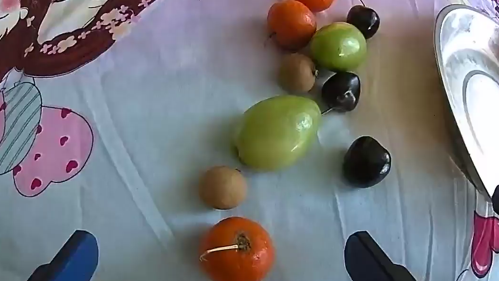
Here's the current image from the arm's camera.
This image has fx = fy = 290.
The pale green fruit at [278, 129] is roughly 0.039 metres across.
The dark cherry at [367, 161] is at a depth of 0.152 metres.
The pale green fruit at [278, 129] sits 0.146 metres from the camera.
